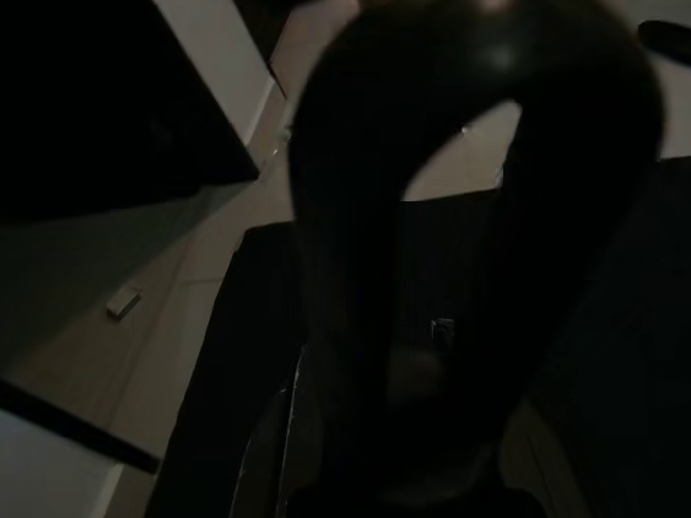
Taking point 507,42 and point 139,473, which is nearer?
point 507,42

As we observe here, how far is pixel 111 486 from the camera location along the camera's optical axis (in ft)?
2.38

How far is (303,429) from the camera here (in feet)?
0.25

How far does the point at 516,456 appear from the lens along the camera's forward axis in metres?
0.07

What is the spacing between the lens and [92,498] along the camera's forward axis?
2.310ft

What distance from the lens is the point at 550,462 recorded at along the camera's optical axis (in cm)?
7.2

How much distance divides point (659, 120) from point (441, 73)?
0.02 meters

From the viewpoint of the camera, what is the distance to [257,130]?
123.4cm

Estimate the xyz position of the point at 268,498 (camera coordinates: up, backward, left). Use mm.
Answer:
(-32, -65, 10)

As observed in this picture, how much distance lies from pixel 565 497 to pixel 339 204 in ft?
0.17

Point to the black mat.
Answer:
[641,334]

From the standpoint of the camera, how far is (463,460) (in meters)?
0.07

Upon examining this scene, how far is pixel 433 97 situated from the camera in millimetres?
47

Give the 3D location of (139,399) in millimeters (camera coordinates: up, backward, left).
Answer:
(-255, -897, 374)

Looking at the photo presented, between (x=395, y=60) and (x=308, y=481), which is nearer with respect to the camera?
(x=395, y=60)

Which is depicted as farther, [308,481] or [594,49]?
[308,481]
